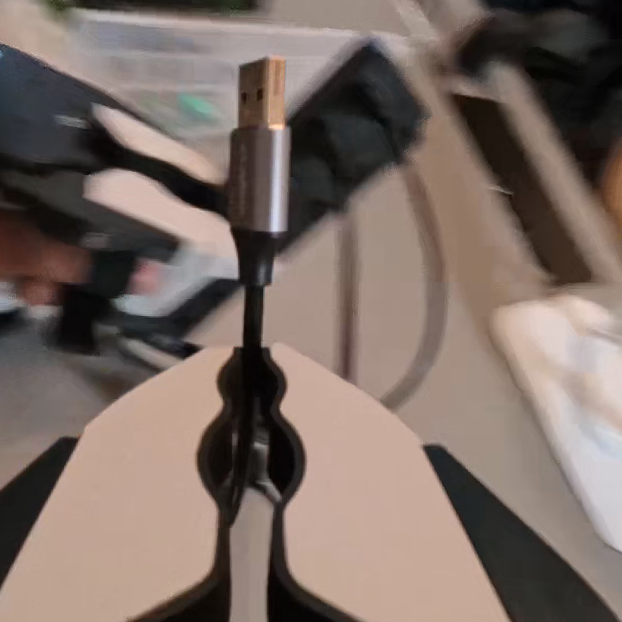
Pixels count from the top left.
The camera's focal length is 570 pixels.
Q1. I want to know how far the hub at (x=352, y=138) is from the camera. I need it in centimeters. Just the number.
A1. 23.5

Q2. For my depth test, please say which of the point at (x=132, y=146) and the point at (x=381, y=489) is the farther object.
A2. point at (x=132, y=146)

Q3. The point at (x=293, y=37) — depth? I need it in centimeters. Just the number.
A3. 38.7

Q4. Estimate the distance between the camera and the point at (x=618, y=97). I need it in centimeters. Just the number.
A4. 257.2

